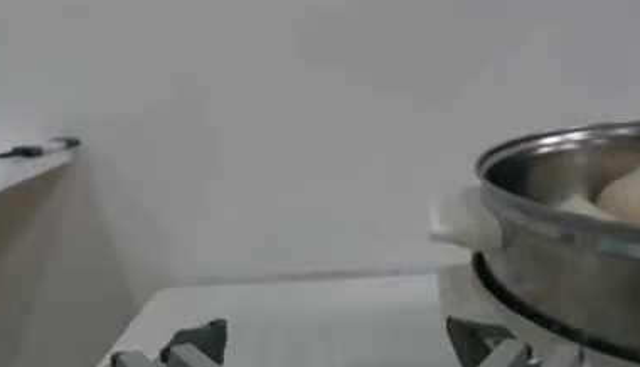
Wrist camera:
| the surface at (342, 19) camera distance | 67.9 cm |
| the surface at (160, 170) depth | 75.0 cm |
| line length the surface at (379, 234) to the surface at (319, 223) | 8.3 cm |
| d(the surface at (307, 216), the surface at (453, 150)) | 20.9 cm |
| dist the surface at (160, 170) to the surface at (342, 19) | 31.3 cm |
